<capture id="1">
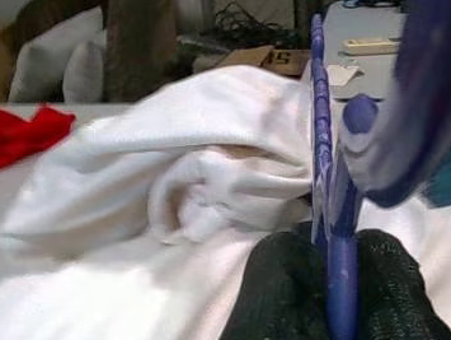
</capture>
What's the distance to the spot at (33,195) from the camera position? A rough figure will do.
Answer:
Roughly 29 cm.
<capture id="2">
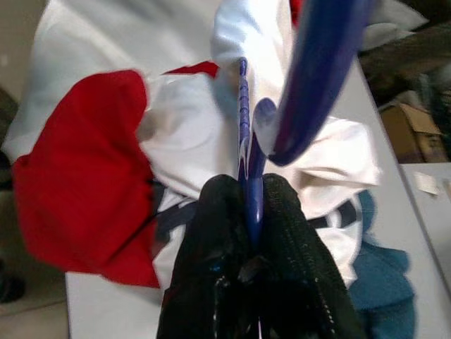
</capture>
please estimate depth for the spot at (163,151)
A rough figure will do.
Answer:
Roughly 24 cm.
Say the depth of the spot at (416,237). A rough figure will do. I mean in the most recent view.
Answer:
Roughly 59 cm.
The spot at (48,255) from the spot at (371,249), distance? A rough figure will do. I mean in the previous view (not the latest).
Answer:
Roughly 24 cm.
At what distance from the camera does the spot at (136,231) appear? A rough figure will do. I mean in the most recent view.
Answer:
Roughly 24 cm.
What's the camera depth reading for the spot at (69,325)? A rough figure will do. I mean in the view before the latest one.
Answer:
Roughly 22 cm.
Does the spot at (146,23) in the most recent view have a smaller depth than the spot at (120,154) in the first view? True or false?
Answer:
False.
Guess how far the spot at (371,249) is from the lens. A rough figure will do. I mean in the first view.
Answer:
Roughly 8 cm.
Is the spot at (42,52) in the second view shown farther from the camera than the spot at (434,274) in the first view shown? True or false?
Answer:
True.
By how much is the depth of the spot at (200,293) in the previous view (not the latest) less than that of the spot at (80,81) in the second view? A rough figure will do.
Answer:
3 cm.
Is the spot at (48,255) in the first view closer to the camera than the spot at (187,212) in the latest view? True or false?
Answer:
False.
